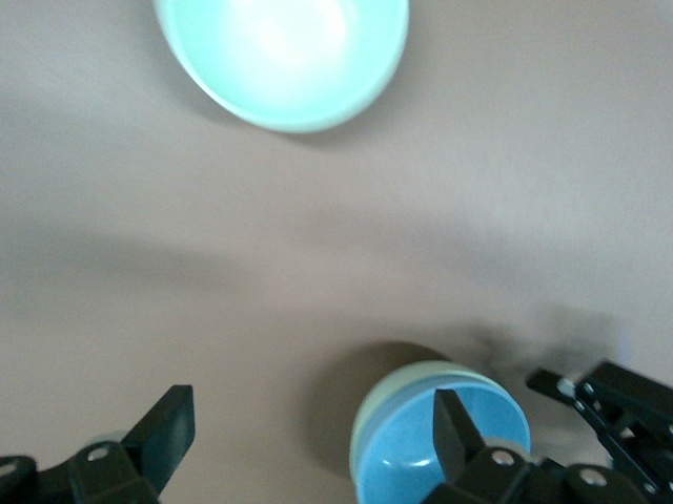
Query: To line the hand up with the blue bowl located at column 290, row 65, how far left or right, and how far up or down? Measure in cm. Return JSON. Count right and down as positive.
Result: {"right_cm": -2.3, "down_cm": -18.0}
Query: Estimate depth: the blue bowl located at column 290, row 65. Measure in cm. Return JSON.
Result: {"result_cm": 27.2}
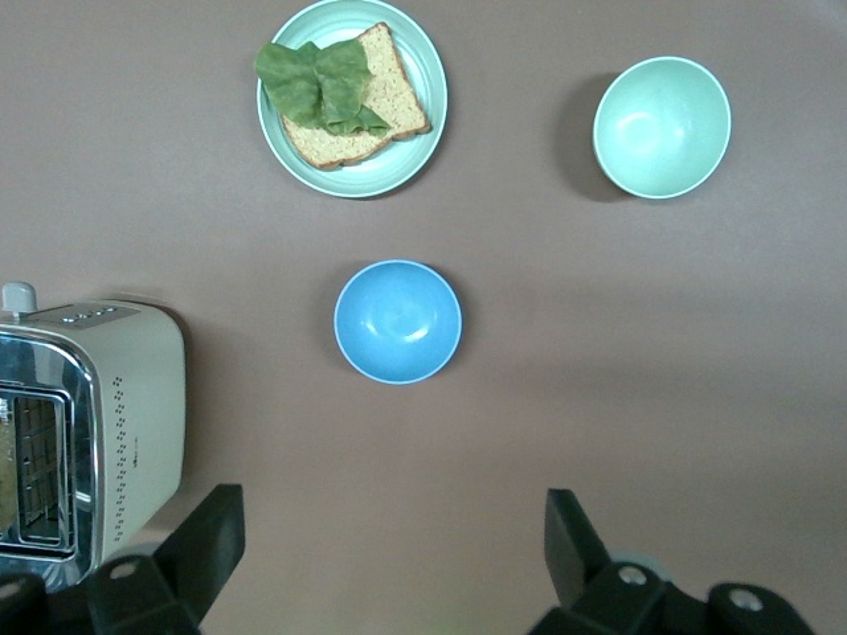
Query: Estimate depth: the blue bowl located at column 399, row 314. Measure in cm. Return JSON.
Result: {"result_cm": 59.3}
